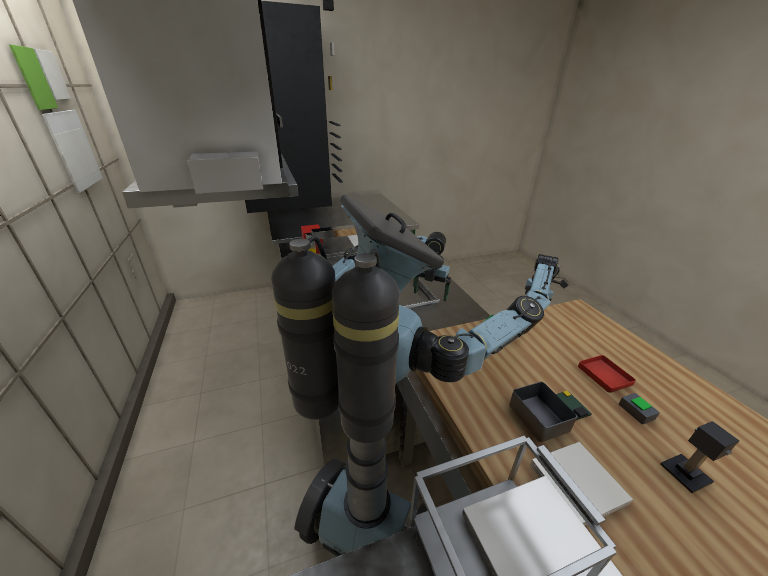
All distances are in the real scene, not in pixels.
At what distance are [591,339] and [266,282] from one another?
10.000 ft

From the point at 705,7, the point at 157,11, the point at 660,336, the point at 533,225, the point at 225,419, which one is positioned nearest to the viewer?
the point at 157,11

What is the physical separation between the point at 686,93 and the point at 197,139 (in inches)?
135.12

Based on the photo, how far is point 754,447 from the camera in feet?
3.471

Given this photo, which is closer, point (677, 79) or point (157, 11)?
point (157, 11)

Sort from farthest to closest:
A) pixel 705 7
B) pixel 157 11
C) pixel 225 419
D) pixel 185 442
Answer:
1. pixel 705 7
2. pixel 225 419
3. pixel 185 442
4. pixel 157 11

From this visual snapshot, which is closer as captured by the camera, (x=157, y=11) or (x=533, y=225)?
(x=157, y=11)

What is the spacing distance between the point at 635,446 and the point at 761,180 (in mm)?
2440

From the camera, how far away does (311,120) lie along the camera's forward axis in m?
2.633

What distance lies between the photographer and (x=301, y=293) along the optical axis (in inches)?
27.48

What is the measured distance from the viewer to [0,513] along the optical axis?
3.903ft

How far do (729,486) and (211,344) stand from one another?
305.8 cm

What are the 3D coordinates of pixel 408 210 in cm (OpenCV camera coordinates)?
(27.3, -86.5, 374.5)

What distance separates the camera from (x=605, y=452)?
3.391 feet

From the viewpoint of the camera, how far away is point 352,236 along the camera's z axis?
251.3 centimetres

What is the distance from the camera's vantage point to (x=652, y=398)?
122.0 centimetres

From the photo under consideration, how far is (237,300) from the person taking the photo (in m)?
3.394

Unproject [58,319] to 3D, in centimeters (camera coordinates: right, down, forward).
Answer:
(-161.3, 15.6, 166.3)

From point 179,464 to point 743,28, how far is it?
14.717 feet

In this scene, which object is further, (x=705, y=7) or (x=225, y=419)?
(x=705, y=7)

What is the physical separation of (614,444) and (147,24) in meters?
1.739

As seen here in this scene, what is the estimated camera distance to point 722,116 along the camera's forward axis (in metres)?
2.387

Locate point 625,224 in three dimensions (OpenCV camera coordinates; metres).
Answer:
(2.271, -0.597, 3.156)
